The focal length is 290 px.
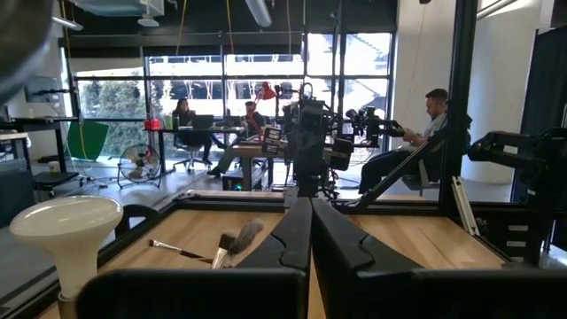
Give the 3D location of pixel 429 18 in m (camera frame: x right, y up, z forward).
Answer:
(1.906, 1.909, 3.764)

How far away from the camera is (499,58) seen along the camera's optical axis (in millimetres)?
3411

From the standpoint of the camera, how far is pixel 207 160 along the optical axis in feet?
13.939

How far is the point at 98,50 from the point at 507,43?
18.116ft

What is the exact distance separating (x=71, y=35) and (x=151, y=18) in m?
1.271

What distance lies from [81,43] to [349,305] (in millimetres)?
5528

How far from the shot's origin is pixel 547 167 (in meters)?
0.688

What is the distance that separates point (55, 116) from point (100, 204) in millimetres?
4253

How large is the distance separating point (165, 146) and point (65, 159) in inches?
49.59

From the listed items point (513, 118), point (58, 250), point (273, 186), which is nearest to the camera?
point (58, 250)

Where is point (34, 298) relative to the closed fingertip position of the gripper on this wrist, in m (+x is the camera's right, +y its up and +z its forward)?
(-0.355, -0.167, 0.280)

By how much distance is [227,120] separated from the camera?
4020 mm

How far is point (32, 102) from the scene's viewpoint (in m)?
3.342

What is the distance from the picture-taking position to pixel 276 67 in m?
4.168

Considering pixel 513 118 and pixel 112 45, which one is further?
pixel 112 45

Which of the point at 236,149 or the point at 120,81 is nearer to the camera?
the point at 236,149

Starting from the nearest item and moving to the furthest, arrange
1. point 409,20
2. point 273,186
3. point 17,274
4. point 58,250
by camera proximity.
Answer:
point 58,250 < point 17,274 < point 273,186 < point 409,20

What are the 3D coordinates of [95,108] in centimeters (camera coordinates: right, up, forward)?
(-289.2, 81.7, 432.5)

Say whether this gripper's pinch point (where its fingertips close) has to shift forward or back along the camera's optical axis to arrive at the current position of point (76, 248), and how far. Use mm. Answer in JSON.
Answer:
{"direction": "forward", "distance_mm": 166}

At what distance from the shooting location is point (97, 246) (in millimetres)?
294

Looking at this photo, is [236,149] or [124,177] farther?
[124,177]

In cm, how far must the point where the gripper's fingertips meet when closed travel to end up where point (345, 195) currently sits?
75.4

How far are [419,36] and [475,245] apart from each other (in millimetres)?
3966

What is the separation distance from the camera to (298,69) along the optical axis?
4.151 m

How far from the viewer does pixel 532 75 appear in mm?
2529

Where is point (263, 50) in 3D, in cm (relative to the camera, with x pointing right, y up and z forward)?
(-31.7, 161.6, 415.7)

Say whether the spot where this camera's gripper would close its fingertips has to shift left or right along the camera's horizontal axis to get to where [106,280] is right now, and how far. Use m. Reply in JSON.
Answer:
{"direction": "left", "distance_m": 0.032}
